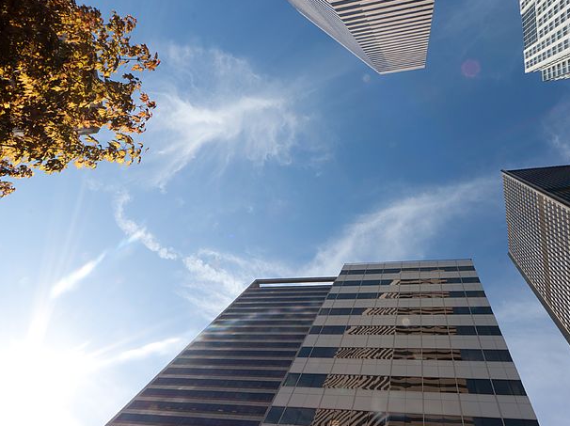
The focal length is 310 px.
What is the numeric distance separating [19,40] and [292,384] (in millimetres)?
26693

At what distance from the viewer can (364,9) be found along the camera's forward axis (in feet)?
165

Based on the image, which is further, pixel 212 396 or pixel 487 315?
pixel 212 396

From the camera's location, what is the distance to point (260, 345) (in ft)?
219

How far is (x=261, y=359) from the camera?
62447mm

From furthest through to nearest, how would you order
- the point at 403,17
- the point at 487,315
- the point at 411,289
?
the point at 403,17 > the point at 411,289 > the point at 487,315

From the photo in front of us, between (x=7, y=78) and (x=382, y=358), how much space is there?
2880 centimetres

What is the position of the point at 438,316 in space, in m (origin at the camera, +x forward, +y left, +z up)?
(30.66, -16.59, -10.80)

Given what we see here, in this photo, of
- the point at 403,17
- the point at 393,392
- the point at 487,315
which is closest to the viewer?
the point at 393,392

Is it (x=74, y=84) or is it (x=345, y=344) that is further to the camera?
(x=345, y=344)

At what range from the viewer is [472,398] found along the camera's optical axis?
20783mm

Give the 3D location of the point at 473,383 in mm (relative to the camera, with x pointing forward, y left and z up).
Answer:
(21933, -14618, -12877)

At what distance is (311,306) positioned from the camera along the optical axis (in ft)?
256

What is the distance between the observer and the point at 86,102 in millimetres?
11245

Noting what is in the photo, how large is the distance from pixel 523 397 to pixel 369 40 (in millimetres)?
68452

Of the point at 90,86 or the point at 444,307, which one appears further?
the point at 444,307

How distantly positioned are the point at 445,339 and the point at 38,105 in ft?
104

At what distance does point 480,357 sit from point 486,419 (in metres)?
5.97

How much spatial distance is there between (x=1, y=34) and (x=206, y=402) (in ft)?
190

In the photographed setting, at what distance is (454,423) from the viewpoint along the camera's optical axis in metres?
19.7

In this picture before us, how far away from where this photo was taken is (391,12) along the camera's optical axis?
51.4 meters

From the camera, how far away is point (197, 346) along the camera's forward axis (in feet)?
235

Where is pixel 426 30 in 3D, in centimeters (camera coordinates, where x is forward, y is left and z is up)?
(6026, -3094, 3888)
